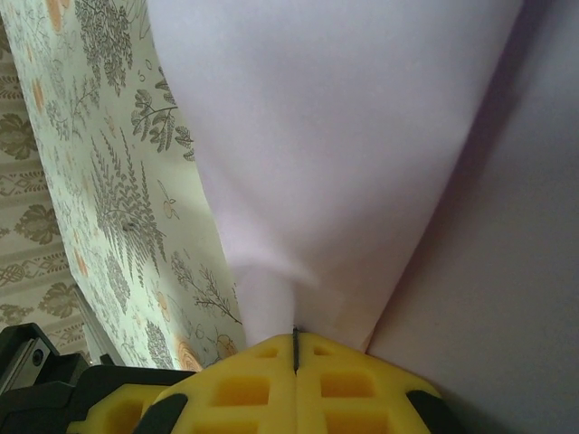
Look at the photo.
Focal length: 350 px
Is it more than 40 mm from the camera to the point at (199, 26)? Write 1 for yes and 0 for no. 1
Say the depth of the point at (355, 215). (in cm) The depth is 6.9 cm.
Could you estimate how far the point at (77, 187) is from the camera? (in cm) 32.8 cm.
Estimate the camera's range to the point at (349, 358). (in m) Roughly 0.075 m.
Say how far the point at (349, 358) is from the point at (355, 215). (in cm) Straight line: 3.1 cm.
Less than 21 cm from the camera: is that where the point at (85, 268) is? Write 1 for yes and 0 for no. 0
